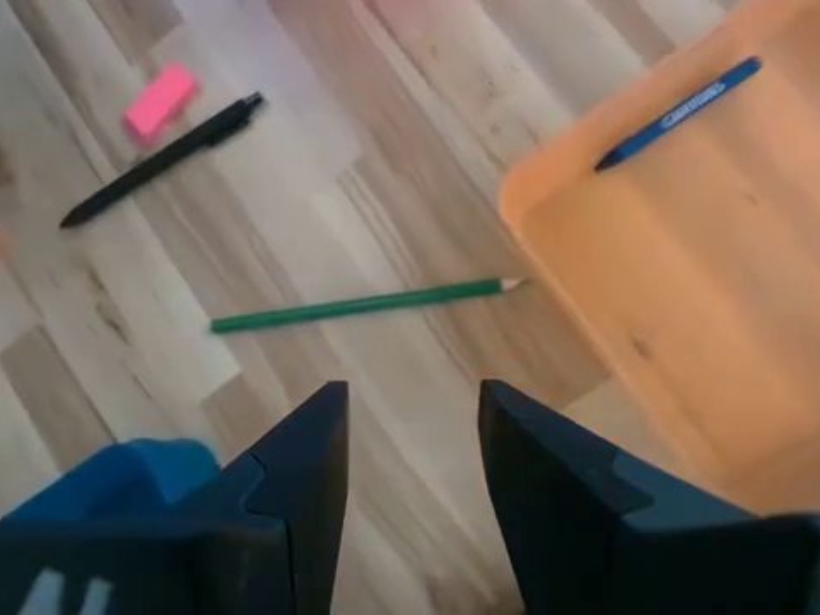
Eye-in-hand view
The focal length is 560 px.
Figure out the length of the pink eraser at pixel [161, 99].
Answer: Approximately 2.0 inches
How far from the camera would you say the green pencil at pixel [366, 308] is?
Answer: Approximately 11.9 inches
In this image, which is closer: the pink eraser at pixel [161, 99] or the blue stick at pixel [679, 113]?
Answer: The blue stick
what depth is the black pen at pixel [161, 158] at
Answer: Approximately 12.7 inches
